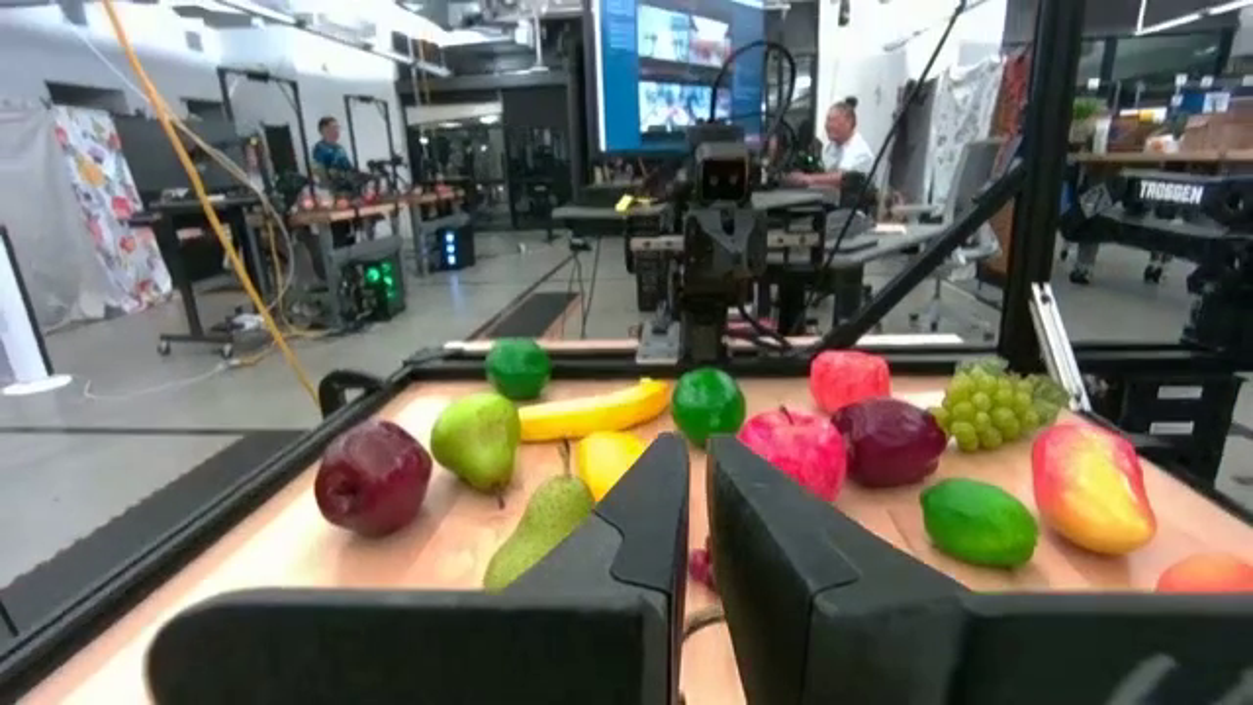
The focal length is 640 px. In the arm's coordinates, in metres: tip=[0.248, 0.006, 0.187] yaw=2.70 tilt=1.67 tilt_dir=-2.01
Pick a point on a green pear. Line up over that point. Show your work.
Green pear: at (476, 433)
Where the gripper would land: below the picture
Offset right in the picture: about -0.142 m
Offset up in the picture: about 0.374 m
Picture right, in the arm's axes = (cos(yaw), sin(yaw)) = (cos(2.70), sin(2.70)) = (-0.904, 0.427)
Picture up, in the arm's axes = (-sin(yaw), cos(yaw)) = (-0.427, -0.904)
Move = offset right * picture right + offset up * picture up = -0.142 * (-0.904, 0.427) + 0.374 * (-0.427, -0.904) = (-0.031, -0.399) m
Target = tip + move = (0.248, 0.006) + (-0.031, -0.399) = (0.217, -0.393) m
Length of the move = sqrt((-0.031)^2 + (-0.399)^2) = 0.400 m
Lined up before the move (within 0.02 m)? 0.400 >= 0.02, so no
